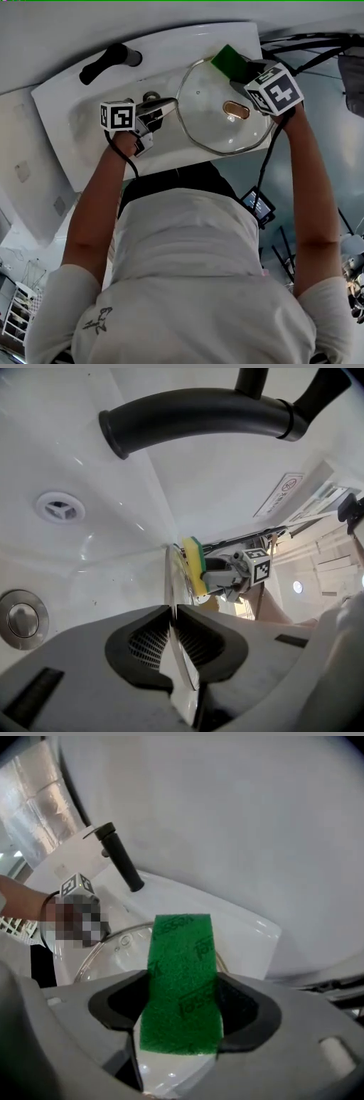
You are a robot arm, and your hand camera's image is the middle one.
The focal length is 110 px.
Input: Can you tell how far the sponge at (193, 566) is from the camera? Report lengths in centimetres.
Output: 24.1
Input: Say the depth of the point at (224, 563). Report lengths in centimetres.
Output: 31.7
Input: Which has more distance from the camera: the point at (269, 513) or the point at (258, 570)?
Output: point at (269, 513)
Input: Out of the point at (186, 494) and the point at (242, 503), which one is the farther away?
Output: point at (242, 503)
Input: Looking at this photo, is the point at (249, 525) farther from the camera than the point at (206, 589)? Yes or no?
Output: yes
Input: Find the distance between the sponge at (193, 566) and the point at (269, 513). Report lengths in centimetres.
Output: 51.2
